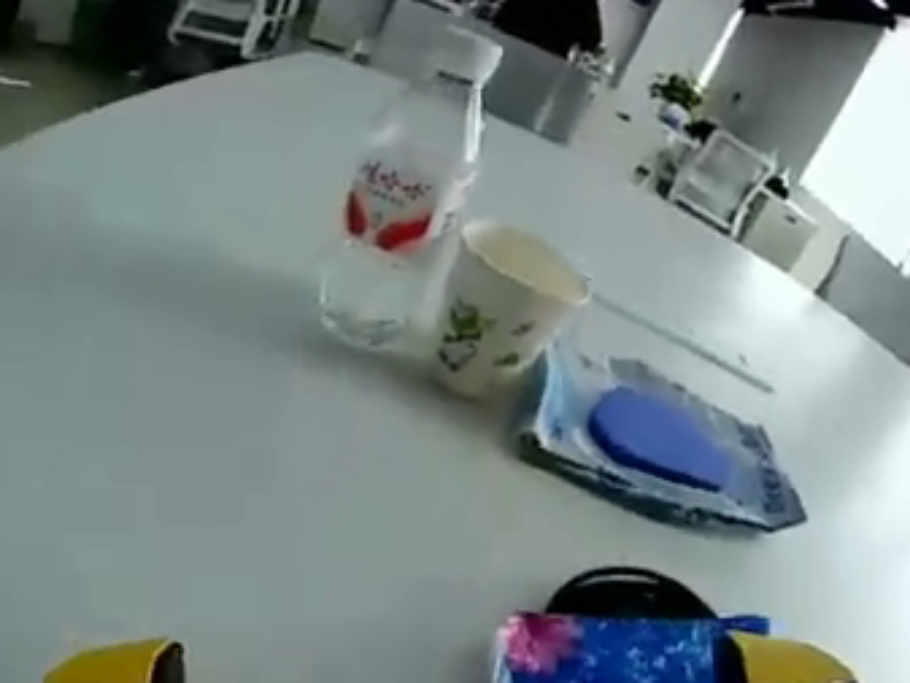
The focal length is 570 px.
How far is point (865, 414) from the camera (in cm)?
62.9
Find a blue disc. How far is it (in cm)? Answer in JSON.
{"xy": [644, 430], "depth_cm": 34.5}
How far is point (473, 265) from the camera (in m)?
0.27
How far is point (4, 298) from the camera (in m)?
0.24
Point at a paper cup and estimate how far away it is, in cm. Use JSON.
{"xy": [514, 292], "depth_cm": 27.2}
